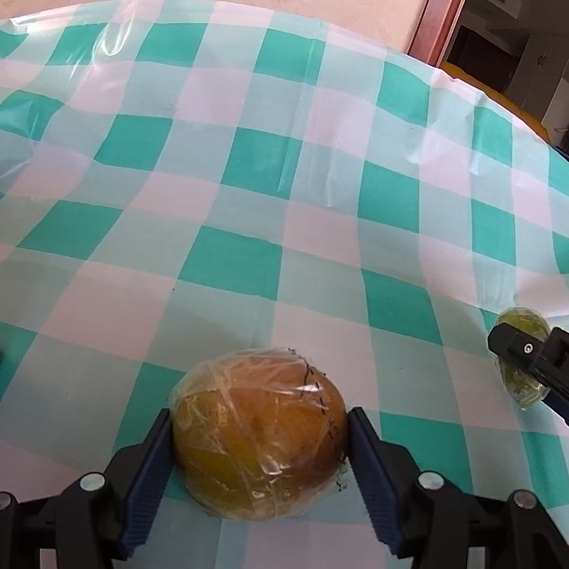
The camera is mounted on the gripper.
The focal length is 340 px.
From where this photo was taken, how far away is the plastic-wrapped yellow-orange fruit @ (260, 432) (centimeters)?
9.3cm
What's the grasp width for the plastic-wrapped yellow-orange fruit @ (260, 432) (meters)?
0.054m
